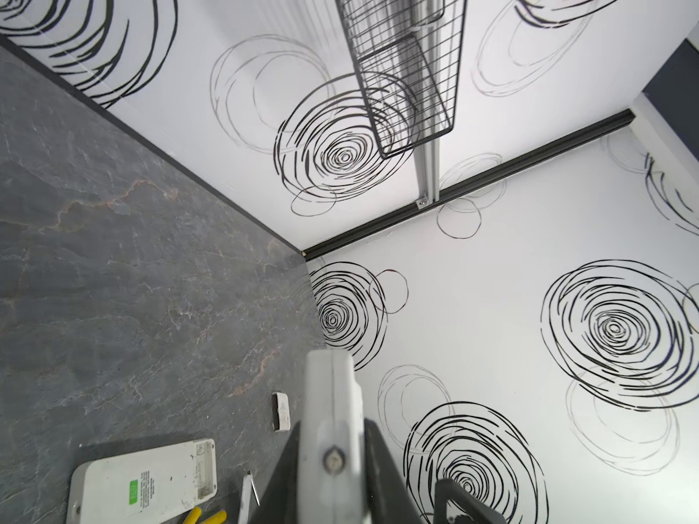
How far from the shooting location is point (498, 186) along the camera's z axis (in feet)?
2.831

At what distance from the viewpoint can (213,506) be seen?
0.308 metres

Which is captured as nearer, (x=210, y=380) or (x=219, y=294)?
(x=210, y=380)

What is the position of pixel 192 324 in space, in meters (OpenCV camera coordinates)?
(-0.204, 0.076, 0.368)

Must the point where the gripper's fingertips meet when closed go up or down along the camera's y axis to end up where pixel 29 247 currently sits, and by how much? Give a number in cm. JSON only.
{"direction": "up", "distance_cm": 6.4}

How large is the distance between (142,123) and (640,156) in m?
1.112

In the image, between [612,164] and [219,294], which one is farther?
[612,164]

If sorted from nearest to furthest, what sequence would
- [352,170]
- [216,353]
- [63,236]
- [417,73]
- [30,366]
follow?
[30,366], [63,236], [216,353], [417,73], [352,170]

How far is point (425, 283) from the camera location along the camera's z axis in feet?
2.775

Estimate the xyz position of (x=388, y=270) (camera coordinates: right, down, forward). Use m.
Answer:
(0.114, 0.026, 0.883)

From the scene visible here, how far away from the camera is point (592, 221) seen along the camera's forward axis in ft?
2.547

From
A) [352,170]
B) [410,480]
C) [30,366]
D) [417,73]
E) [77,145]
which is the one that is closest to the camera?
[30,366]

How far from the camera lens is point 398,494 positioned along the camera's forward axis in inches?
2.48

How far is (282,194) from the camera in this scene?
667mm

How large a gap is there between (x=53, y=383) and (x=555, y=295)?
0.917 meters

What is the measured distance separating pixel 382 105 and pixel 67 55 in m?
0.441

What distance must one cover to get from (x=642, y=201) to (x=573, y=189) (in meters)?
0.143

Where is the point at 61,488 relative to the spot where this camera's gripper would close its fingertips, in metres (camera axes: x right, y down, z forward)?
(-0.201, 0.099, 0.104)

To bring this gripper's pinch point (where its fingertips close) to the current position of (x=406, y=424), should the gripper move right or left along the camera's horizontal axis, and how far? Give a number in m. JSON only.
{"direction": "right", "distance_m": 0.151}

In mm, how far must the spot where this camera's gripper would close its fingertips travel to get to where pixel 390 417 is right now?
770

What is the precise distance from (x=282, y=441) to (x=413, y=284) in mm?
529

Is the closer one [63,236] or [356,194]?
[63,236]

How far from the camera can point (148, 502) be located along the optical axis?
231mm

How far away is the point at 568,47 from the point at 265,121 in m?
0.554

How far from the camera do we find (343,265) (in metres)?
0.927

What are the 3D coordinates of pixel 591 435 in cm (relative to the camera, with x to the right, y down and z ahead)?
(53.3, 35.7, 66.6)

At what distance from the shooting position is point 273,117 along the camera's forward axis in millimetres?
490
